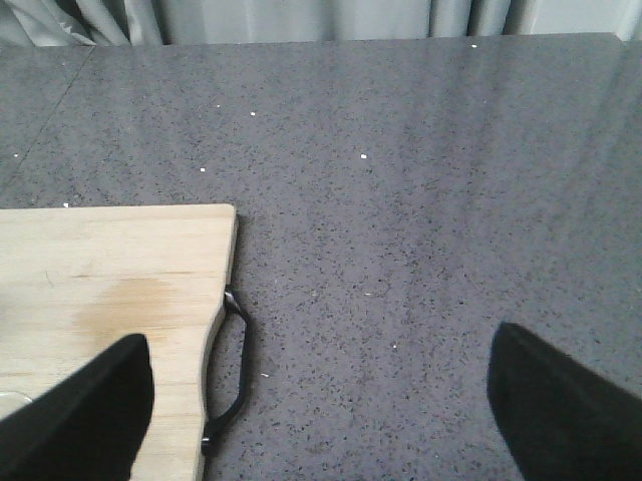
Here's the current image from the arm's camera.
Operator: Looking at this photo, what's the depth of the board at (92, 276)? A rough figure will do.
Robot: Somewhere near 352 mm.
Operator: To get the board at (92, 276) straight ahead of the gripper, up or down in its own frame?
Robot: Go down.
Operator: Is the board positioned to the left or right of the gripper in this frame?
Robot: Looks like left.
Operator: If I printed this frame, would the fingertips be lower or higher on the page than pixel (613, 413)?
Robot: In the frame, the fingertips appear higher than pixel (613, 413).
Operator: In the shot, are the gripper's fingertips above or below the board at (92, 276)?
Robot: The gripper's fingertips appear below the board at (92, 276) in the shot.
